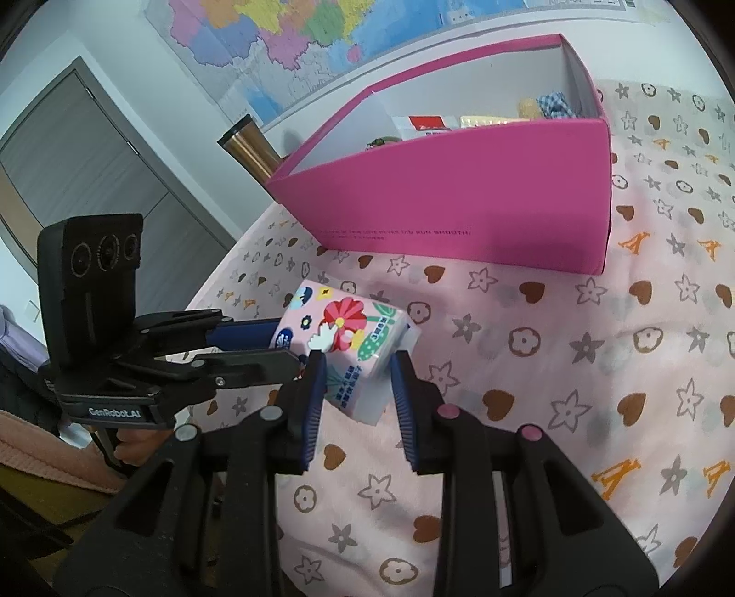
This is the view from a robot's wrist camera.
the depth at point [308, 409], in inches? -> The distance between the lens and point [308, 409] is 3.1 in.
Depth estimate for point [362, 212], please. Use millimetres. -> In this image, the depth of point [362, 212] is roughly 222 mm.
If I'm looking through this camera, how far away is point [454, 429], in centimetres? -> Point [454, 429] is at a depth of 6.7 cm.
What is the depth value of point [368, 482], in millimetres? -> From where the picture was taken, point [368, 482] is about 135 mm away.
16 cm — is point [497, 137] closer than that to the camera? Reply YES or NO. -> YES
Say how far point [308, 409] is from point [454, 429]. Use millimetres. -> The segment joining point [308, 409] and point [454, 429] has a length of 43 mm.
